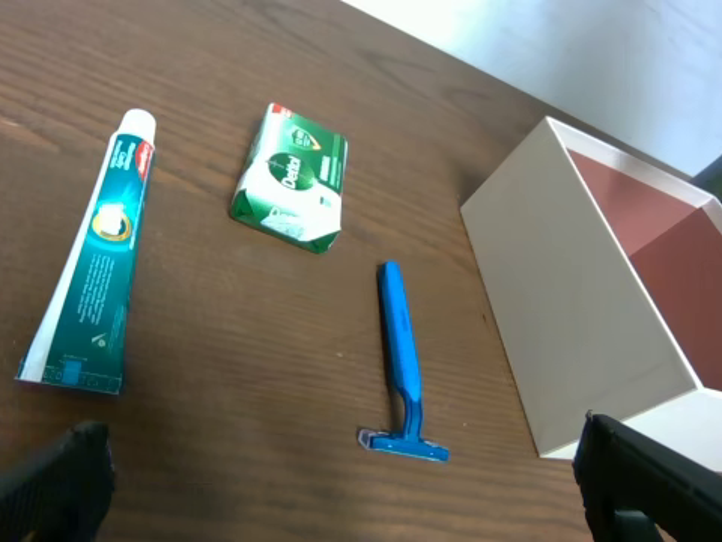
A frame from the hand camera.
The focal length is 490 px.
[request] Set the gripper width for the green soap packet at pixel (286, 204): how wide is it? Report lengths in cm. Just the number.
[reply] 5.5
